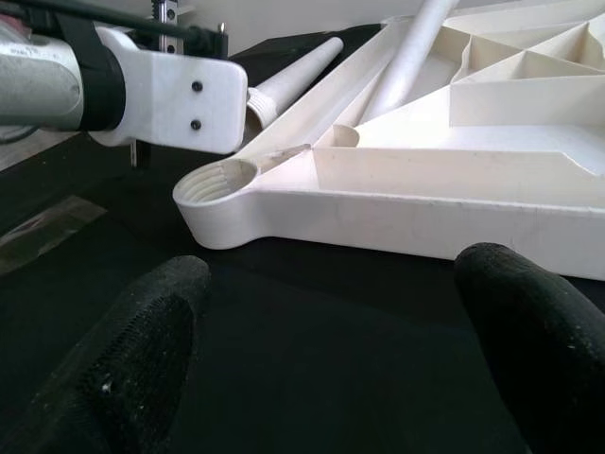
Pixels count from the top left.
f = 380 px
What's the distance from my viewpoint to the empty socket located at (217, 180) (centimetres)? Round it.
24 cm
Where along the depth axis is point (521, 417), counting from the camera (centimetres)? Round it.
7 cm
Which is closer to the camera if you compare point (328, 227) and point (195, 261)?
point (195, 261)
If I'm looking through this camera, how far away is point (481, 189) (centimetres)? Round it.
19 cm
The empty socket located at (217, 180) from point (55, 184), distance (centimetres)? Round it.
29 cm
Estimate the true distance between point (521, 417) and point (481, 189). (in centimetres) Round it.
14 cm
